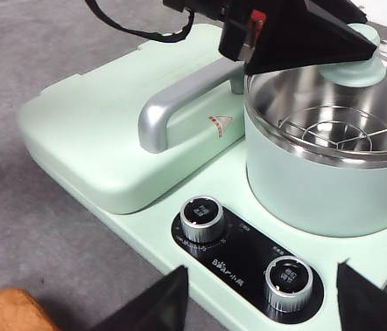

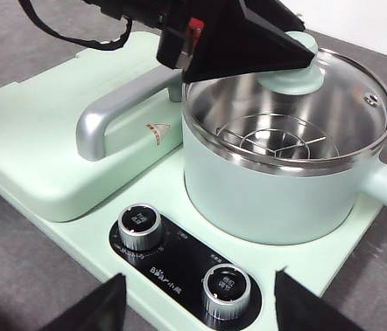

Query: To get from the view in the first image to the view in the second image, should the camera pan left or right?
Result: Right.
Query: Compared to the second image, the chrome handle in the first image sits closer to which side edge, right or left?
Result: Right.
